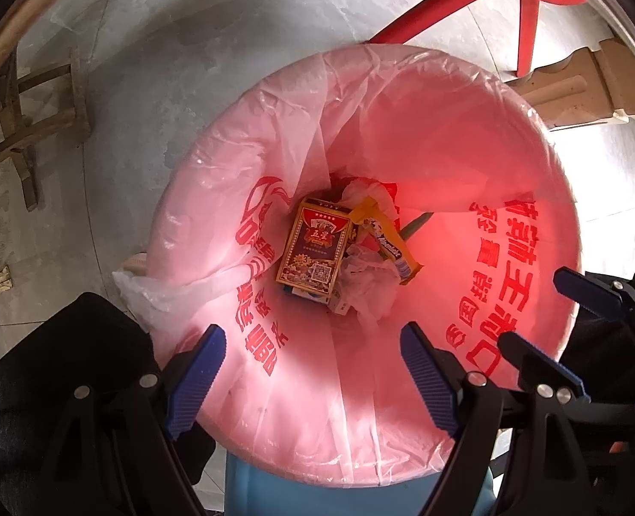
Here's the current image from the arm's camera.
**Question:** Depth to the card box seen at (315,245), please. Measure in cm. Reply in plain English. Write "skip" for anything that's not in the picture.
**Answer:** Somewhere near 27.5 centimetres.

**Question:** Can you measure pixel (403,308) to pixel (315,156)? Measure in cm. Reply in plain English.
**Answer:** Roughly 22.1 centimetres in a straight line.

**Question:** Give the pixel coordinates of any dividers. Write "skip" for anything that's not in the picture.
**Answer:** skip

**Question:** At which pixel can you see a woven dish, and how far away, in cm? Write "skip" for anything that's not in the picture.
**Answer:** skip

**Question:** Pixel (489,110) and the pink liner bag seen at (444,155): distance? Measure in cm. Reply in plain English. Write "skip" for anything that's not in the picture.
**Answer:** Roughly 6.6 centimetres.

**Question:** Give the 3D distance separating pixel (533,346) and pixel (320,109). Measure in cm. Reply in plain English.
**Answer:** About 14.3 centimetres, straight-line.

